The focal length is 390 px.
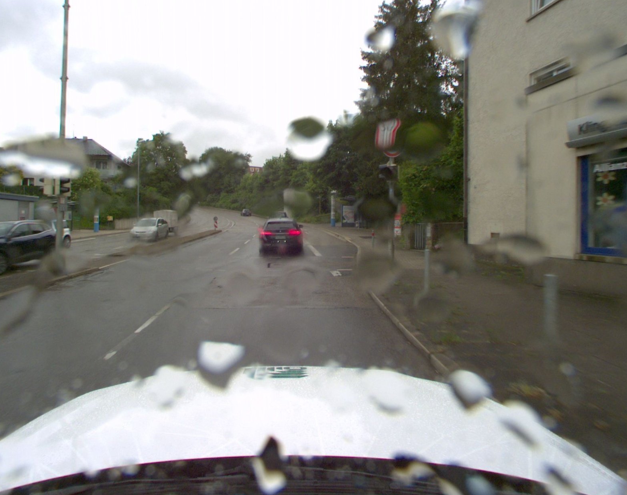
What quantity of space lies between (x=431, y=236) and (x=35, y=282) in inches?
514

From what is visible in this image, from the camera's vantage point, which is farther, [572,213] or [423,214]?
[423,214]

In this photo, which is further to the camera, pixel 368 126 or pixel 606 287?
pixel 368 126

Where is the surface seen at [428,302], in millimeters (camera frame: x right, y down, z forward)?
(1820, 864, 6688)

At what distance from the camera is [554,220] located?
7784 mm

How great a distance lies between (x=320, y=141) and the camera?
138 feet

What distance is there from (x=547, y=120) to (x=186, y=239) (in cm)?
2190

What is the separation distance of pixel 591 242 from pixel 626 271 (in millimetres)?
1789

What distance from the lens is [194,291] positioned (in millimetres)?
8332

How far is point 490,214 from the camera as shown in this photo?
12404 mm

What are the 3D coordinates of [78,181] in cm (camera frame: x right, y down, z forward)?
(-2561, -695, 3903)

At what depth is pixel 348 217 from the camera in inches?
1590

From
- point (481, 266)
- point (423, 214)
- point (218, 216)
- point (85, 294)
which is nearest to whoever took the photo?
point (85, 294)

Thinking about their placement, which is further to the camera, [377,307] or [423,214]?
[423,214]

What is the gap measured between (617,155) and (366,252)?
1010 cm

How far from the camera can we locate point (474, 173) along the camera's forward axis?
42.9 feet

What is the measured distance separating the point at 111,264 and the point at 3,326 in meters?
5.47

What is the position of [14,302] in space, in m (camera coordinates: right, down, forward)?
(-6.19, 1.13, 7.45)

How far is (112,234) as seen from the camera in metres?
35.3

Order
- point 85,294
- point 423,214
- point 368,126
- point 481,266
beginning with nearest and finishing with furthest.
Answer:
point 85,294 → point 368,126 → point 481,266 → point 423,214

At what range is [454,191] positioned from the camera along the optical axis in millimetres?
17293

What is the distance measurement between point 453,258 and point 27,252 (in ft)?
40.2

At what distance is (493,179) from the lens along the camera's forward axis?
12.2 m
